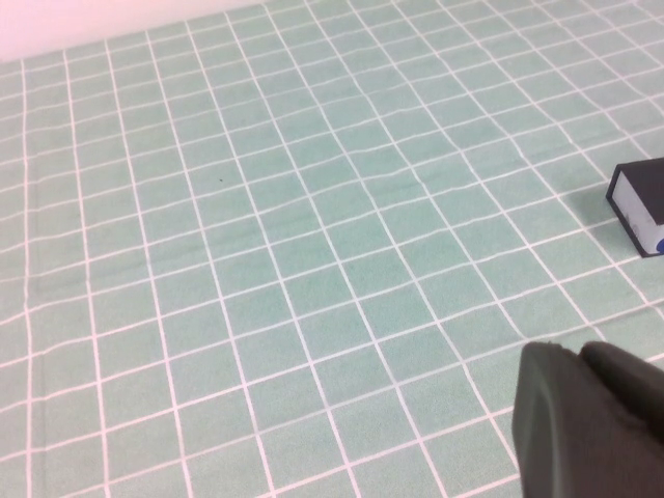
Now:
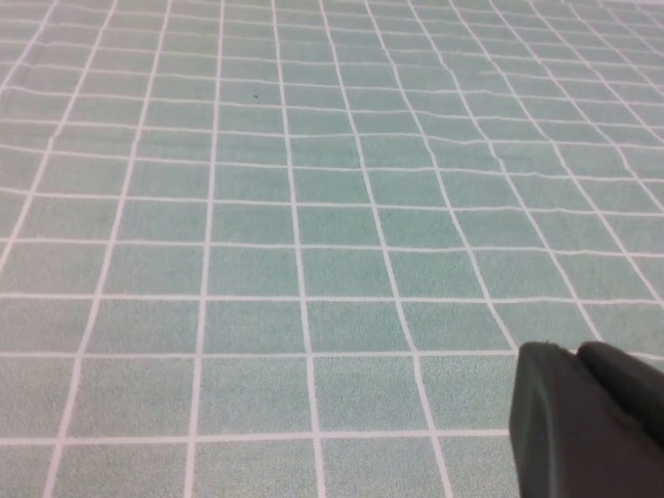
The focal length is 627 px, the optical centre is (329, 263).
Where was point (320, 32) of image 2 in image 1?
[249, 85]
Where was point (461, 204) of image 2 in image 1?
[402, 239]
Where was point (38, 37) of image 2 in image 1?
[28, 176]
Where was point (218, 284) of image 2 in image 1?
[250, 370]
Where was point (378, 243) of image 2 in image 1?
[350, 296]
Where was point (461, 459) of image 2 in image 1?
[440, 453]
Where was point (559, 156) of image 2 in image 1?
[467, 163]
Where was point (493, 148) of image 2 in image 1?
[415, 173]
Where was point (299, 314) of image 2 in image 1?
[312, 377]
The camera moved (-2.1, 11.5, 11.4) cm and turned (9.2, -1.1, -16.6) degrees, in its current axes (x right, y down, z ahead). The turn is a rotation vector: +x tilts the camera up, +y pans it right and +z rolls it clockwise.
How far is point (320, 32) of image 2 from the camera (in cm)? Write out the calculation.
Match in image 1: (249, 85)
Lens distortion: small
Corrected for the turn = (249, 85) rotated by (-9.2, 1.1, 16.6) degrees = (302, 176)
Disparity in y = 176 - 32 = 144 px
Pixels from centre = 176 - 263 = -87 px
Depth = (focal length * move down - pixels from centre * move ahead) / disparity = (627 * 11.5 - (-87) * 11.4) / 144 = (7210.5 - (-991.8)) / 144 = 8202.3 / 144 = 57.0 cm
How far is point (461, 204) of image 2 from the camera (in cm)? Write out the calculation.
Match in image 1: (402, 239)
Lens distortion: small
Corrected for the turn = (402, 239) rotated by (-9.2, 1.1, 16.6) degrees = (404, 363)
Disparity in y = 363 - 204 = 159 px
Pixels from centre = 363 - 263 = 100 px
Depth = (focal length * move down - pixels from centre * move ahead) / disparity = (627 * 11.5 - 100 * 11.4) / 159 = (7210.5 - 1140) / 159 = 6070.5 / 159 = 38.2 cm
